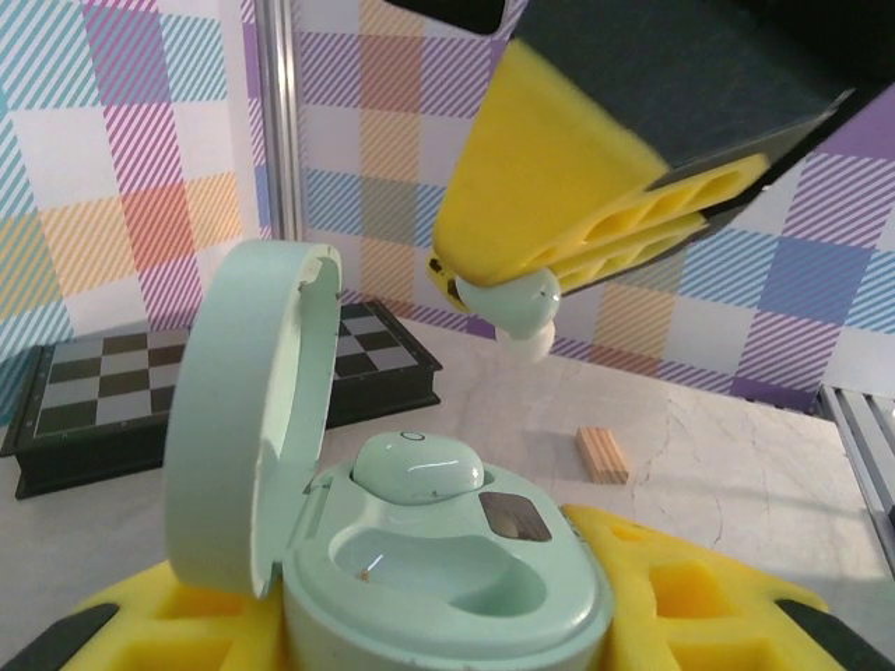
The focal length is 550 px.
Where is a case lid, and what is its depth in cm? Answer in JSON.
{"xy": [246, 422], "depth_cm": 4.9}
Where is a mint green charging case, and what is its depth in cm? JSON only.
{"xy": [365, 551], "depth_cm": 6.6}
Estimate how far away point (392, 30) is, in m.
0.675
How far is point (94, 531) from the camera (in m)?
0.386
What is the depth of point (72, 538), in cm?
37.8
